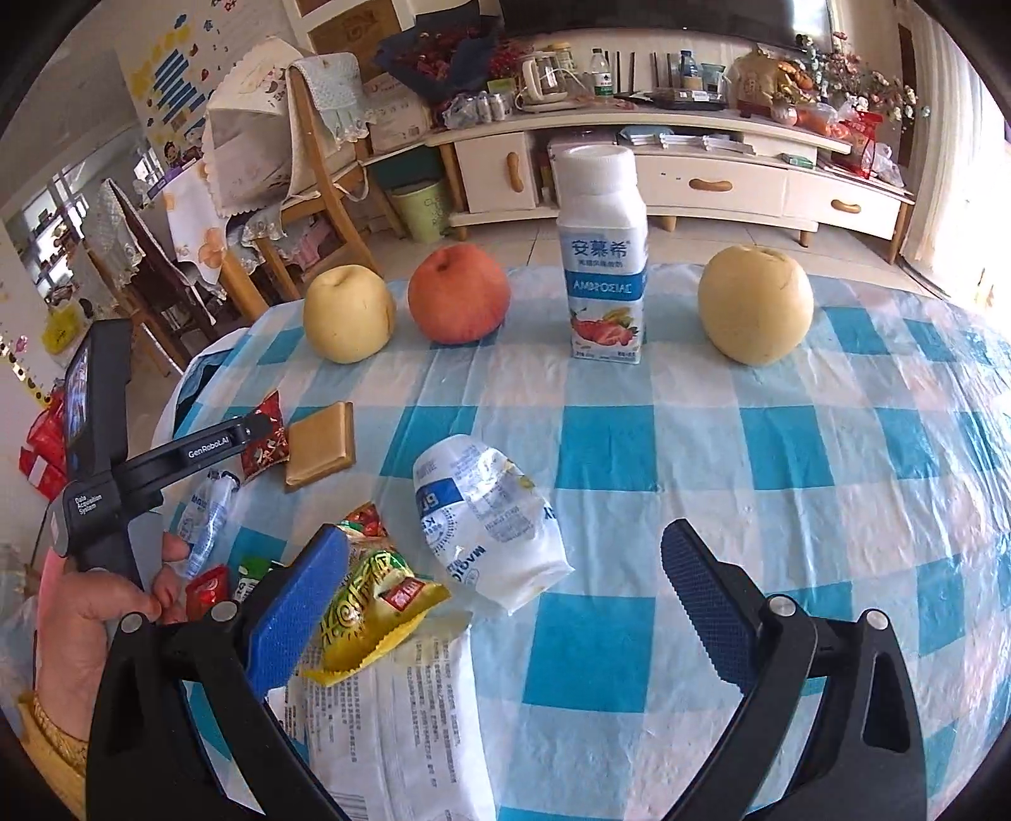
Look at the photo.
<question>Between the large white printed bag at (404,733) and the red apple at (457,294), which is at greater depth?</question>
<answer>The red apple.</answer>
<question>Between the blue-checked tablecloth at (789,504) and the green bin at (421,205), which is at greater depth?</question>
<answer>The green bin.</answer>
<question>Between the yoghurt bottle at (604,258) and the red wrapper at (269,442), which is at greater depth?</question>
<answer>The red wrapper.</answer>
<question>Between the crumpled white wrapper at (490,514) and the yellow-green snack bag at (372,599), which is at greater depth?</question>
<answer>The crumpled white wrapper.</answer>
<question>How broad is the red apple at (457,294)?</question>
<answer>Roughly 7.4 centimetres.</answer>
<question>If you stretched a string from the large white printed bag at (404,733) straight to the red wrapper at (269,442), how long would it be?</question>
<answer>Roughly 21.8 centimetres.</answer>
